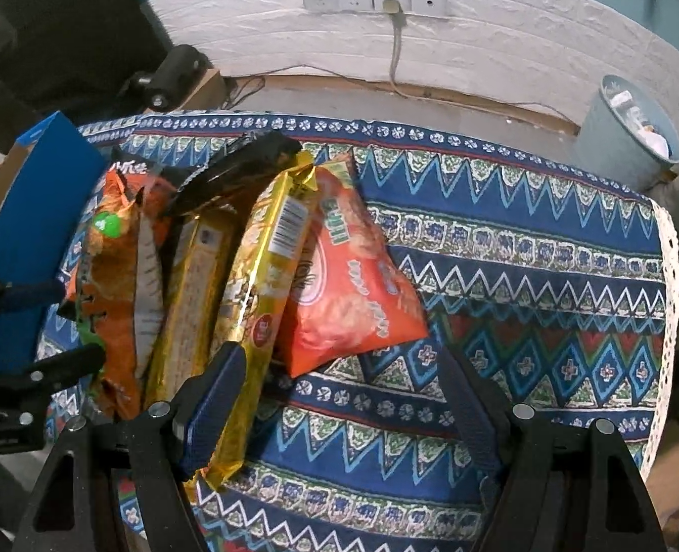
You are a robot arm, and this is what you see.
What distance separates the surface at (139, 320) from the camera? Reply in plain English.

The distance from the camera to the surface at (139, 320) is 17.1 cm.

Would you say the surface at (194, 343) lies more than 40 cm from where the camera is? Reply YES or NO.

NO

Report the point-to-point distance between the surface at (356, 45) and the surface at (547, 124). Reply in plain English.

The direct distance between the surface at (356, 45) and the surface at (547, 124) works out to 54.8 cm.

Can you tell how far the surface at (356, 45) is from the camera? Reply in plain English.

In camera coordinates, the surface at (356, 45) has a depth of 63.0 cm.

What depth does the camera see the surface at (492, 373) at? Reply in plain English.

The z-distance from the camera to the surface at (492, 373) is 18.6 cm.

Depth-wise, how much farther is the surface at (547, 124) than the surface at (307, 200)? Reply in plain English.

The offset in depth of the surface at (547, 124) relative to the surface at (307, 200) is 45.2 cm.

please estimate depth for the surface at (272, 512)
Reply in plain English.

The depth of the surface at (272, 512) is 16.8 cm.

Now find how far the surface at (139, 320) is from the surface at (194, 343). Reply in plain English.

The segment joining the surface at (194, 343) and the surface at (139, 320) has a length of 4.1 cm.

